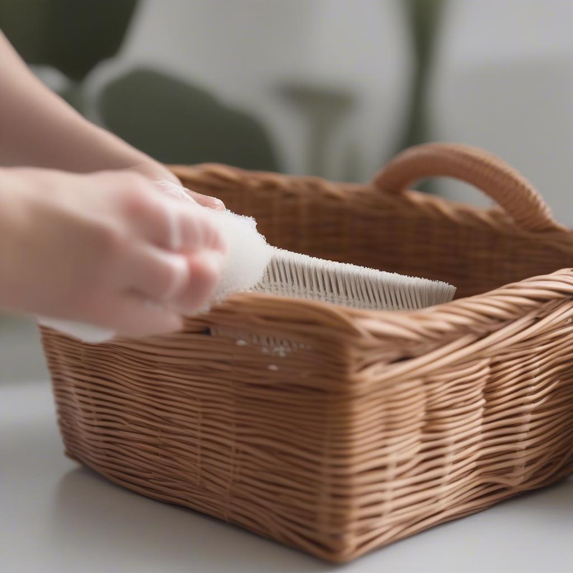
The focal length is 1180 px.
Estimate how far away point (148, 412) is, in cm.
68.7
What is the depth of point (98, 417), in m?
0.73
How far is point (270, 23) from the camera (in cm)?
108.1
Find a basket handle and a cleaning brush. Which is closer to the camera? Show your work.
Basket handle: at (474, 175), depth ≈ 87.3 cm
Cleaning brush: at (290, 276), depth ≈ 69.5 cm
Compare the depths: 69.5 < 87.3
Closer: cleaning brush
